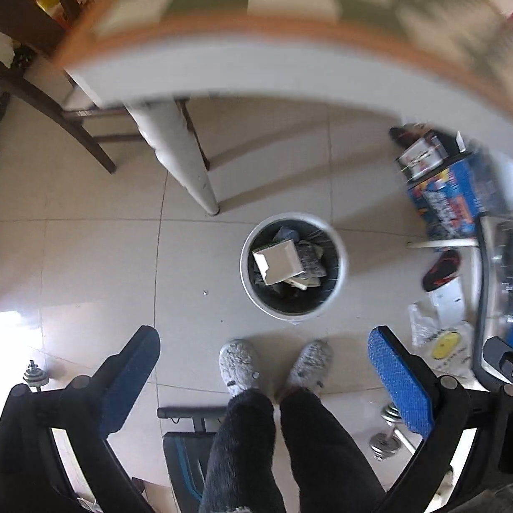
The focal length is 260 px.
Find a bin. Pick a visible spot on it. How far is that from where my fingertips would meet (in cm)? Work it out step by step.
Where the fingertips would meet: pixel (260, 322), depth ≈ 13.1 cm
Bin: pixel (338, 262), depth ≈ 59.3 cm
Forward = object depth - fingertip depth = 59.3 - 13.1 = 46.2 cm
Right of the fingertips ≈ 18.5 cm
Down from the fingertips ≈ -1.9 cm
Straight-line distance = sqrt(forward^2 + right^2 + down^2) = sqrt(46.2^2 + 18.5^2 + (-1.9)^2) = 49.8 cm
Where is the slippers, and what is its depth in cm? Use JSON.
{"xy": [239, 367], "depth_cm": 73.5}
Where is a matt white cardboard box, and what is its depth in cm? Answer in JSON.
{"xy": [281, 264], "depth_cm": 53.3}
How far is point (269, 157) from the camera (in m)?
0.873
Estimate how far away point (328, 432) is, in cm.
44.9
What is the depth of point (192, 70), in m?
0.160
